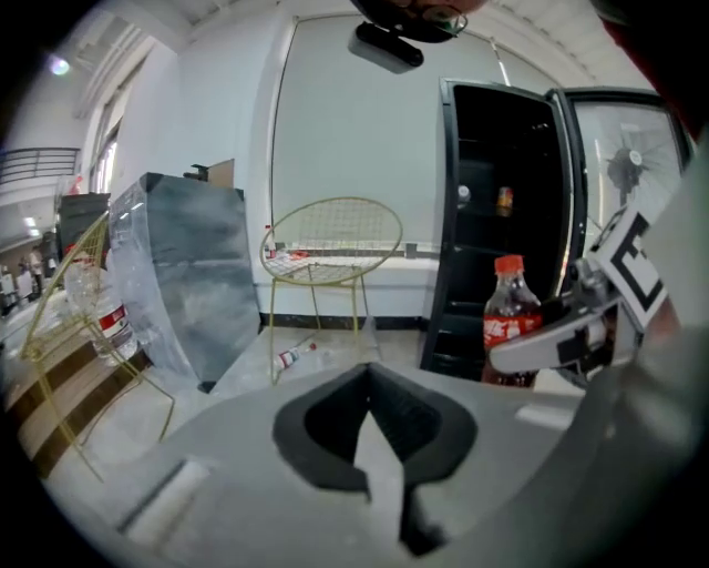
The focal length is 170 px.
Does the can at (x=505, y=201) sit beyond the 270 millimetres mark from the camera? (yes/no) Answer: yes
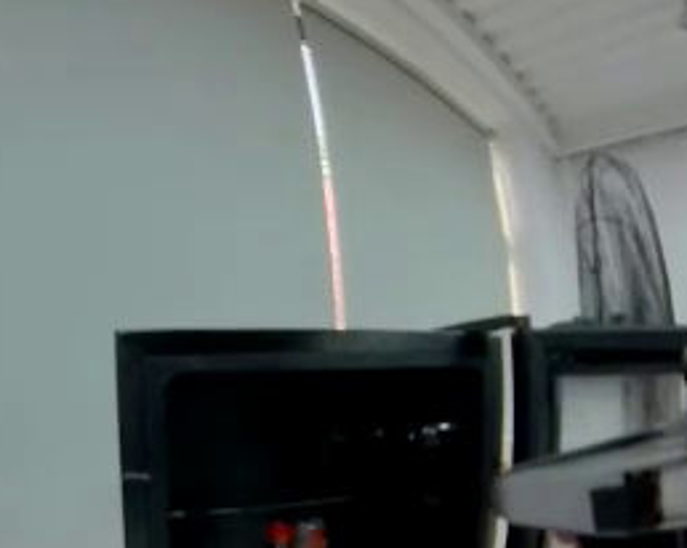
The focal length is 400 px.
Does point (x=280, y=147) sit beyond the 2000 millimetres mark from the camera? (yes/no) Answer: no
